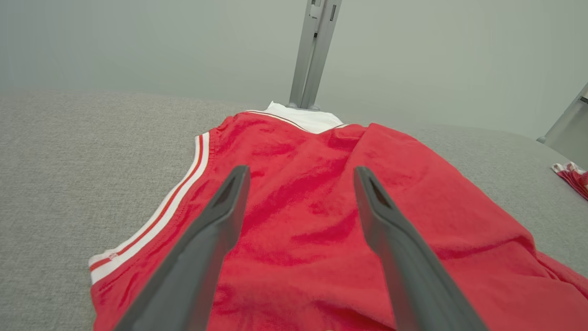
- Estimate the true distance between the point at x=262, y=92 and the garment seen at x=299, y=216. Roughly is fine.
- 55 centimeters
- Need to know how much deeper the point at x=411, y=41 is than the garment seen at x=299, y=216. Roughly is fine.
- 45 centimeters
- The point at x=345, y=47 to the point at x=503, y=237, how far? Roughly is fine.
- 58 centimeters
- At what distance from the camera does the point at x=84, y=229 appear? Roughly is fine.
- 18 centimeters
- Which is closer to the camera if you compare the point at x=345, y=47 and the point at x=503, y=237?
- The point at x=503, y=237
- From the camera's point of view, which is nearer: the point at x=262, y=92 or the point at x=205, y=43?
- The point at x=205, y=43
